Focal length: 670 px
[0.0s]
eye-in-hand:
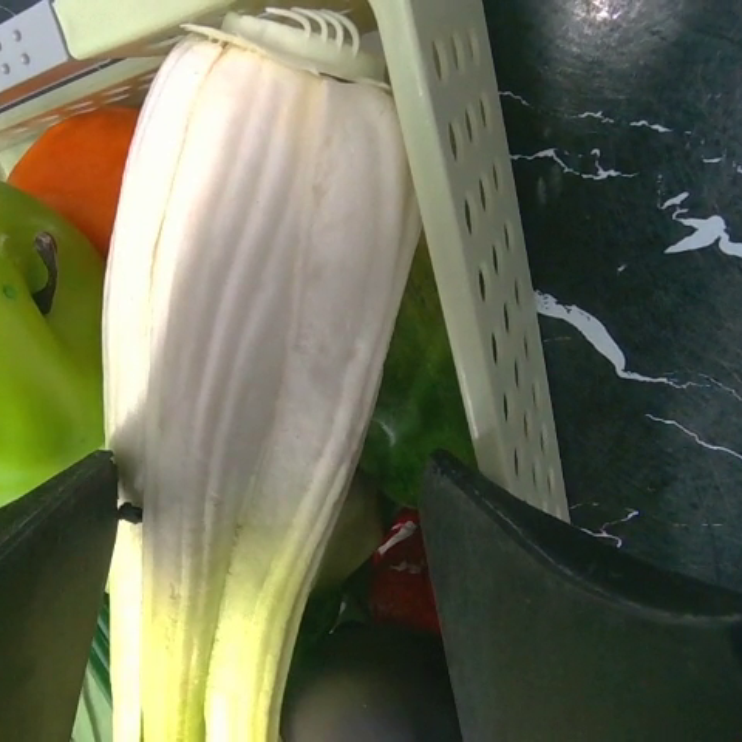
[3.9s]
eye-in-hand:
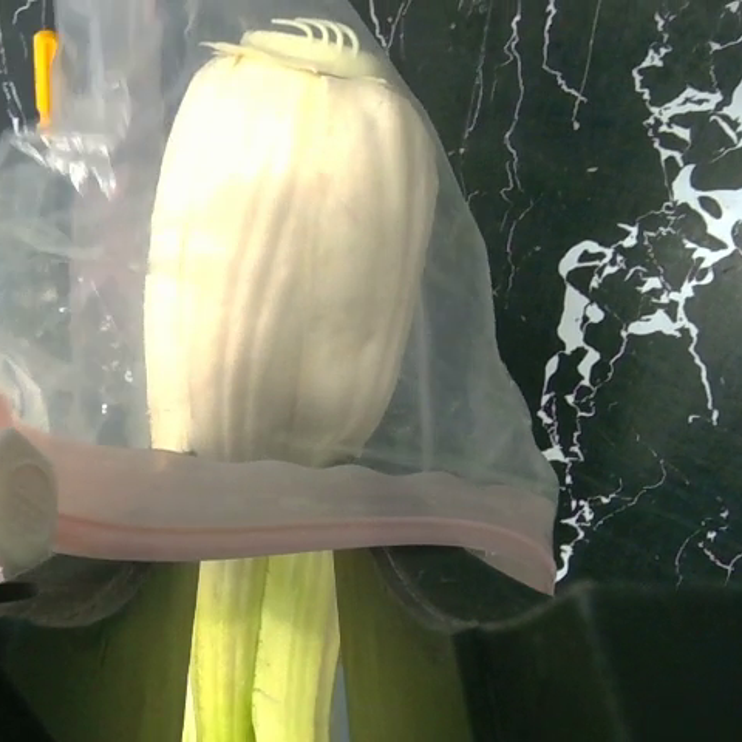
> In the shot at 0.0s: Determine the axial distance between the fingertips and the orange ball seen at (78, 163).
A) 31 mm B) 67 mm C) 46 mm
B
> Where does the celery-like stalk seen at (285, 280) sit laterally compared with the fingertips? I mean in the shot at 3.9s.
3 mm to the right.
